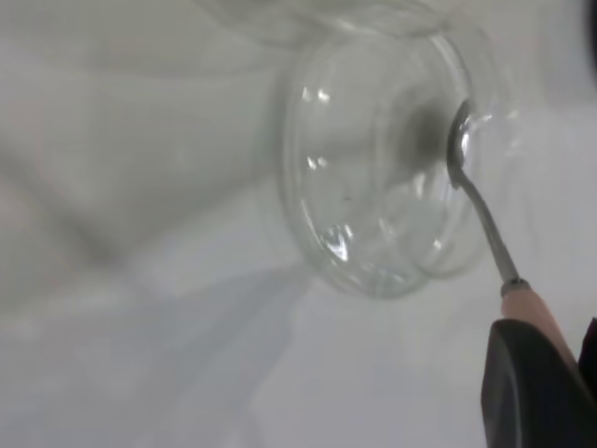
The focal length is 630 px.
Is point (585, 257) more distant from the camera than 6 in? Yes
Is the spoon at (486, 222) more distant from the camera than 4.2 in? Yes
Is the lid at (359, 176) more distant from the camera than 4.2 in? Yes
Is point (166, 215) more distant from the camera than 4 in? Yes
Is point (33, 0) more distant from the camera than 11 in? No
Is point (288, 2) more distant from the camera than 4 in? Yes
